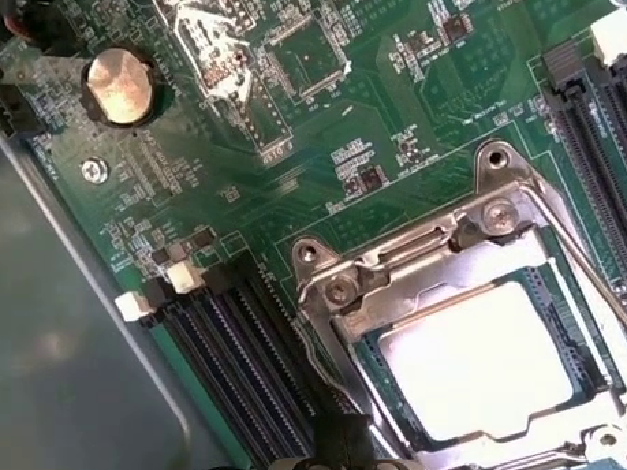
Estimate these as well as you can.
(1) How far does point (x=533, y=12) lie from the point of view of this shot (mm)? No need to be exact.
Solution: 127
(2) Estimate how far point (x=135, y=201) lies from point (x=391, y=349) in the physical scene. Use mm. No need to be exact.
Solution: 88
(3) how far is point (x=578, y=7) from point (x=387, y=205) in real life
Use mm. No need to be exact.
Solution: 62
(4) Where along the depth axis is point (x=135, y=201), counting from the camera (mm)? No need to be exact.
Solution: 163
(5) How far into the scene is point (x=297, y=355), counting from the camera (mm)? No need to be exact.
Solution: 162
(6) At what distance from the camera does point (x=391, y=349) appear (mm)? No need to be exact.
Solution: 148
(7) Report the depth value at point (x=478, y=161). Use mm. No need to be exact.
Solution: 138
